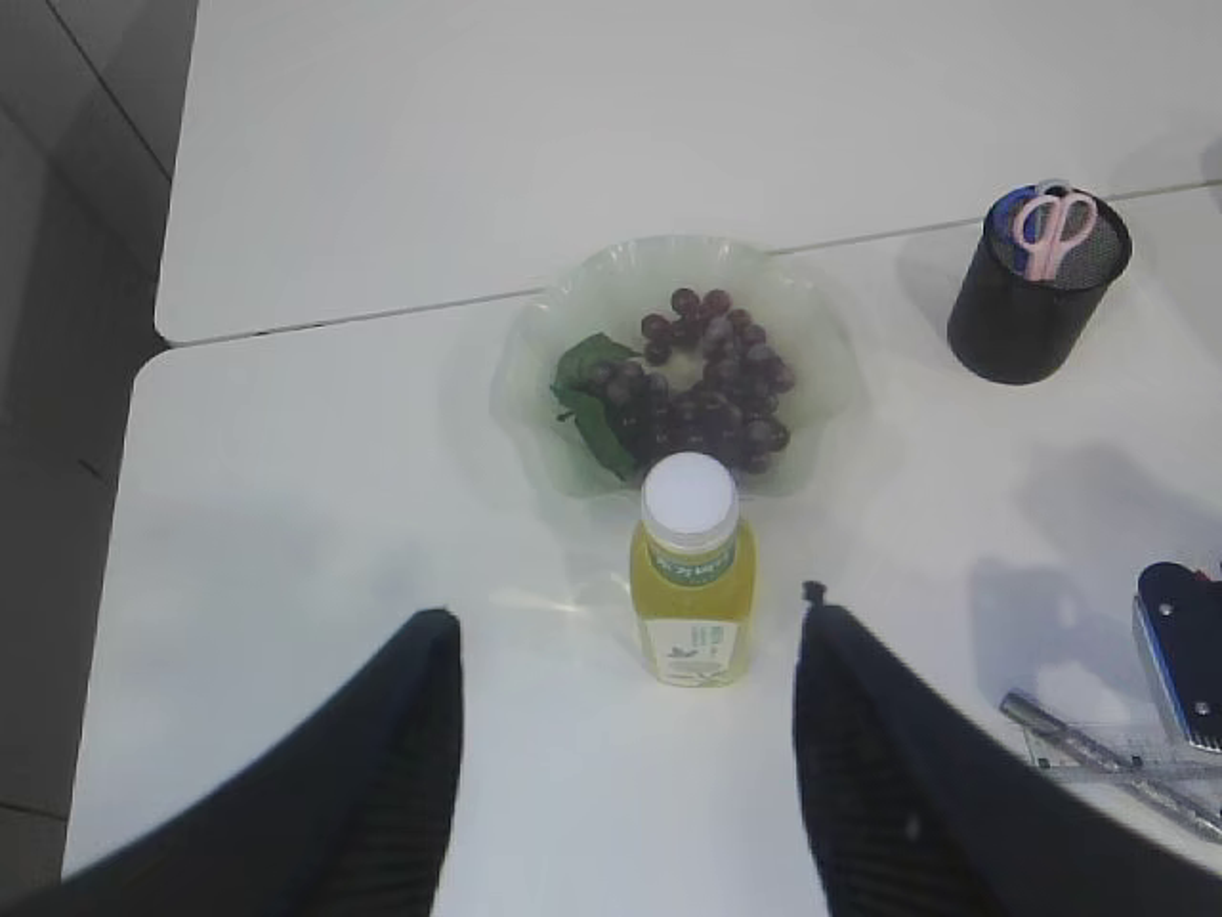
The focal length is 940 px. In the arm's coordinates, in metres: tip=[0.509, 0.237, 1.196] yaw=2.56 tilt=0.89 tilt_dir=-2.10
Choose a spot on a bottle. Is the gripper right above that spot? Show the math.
Bottle: pixel (694, 553)
Where the gripper would land: (674, 900)
Error right in the image ~ 0.014 m
Error up in the image ~ 0.119 m
Image right, in the arm's axes = (cos(yaw), sin(yaw)) = (cos(2.56), sin(2.56)) = (-0.836, 0.549)
Image up, in the arm's axes = (-sin(yaw), cos(yaw)) = (-0.549, -0.836)
Move = error right * image right + error up * image up = 0.014 * (-0.836, 0.549) + 0.119 * (-0.549, -0.836) = (-0.077, -0.092) m
Target = tip + move = (0.509, 0.237) + (-0.077, -0.092) = (0.432, 0.145) m
Length of the move = sqrt((-0.077)**2 + (-0.092)**2) = 0.120 m
Lined up (within 0.02 m)? 0.120 >= 0.02, so no
